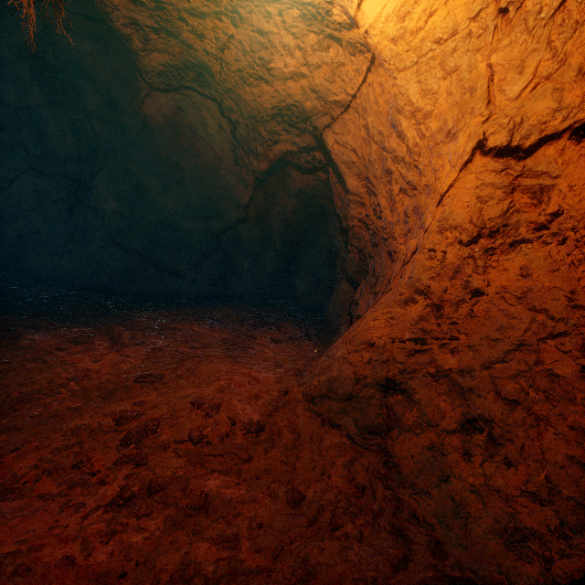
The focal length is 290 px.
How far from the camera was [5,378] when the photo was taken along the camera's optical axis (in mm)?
2504

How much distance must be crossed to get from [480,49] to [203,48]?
14.3ft

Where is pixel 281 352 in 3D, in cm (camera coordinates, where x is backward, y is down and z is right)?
(-423, 87, -17)

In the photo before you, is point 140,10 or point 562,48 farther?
point 140,10

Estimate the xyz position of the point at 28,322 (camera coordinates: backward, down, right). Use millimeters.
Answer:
(-3924, 399, -3538)

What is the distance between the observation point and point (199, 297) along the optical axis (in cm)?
724

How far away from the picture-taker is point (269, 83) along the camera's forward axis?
4996mm

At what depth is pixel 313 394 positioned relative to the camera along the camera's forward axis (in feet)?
9.34

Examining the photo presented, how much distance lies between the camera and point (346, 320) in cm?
496

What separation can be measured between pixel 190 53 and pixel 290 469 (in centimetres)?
645

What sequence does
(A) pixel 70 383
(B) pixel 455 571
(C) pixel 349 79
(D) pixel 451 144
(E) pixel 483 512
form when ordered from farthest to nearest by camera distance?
(C) pixel 349 79
(D) pixel 451 144
(A) pixel 70 383
(E) pixel 483 512
(B) pixel 455 571

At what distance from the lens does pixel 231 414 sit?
8.04 feet

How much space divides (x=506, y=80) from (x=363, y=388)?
2.74 metres

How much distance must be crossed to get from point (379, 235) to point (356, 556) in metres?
4.18

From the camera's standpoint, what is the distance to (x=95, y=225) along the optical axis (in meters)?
7.02

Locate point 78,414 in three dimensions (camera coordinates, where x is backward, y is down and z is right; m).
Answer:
(-2.24, 0.94, -1.64)

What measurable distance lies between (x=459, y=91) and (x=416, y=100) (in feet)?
1.95

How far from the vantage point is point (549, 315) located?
1.67 meters

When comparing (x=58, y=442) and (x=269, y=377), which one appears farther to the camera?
(x=269, y=377)

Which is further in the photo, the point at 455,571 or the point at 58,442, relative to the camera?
the point at 58,442

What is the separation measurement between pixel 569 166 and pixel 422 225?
62.8 inches

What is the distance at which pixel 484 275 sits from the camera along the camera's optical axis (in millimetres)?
2156

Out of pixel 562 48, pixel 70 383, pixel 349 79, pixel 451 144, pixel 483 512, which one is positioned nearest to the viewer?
pixel 483 512
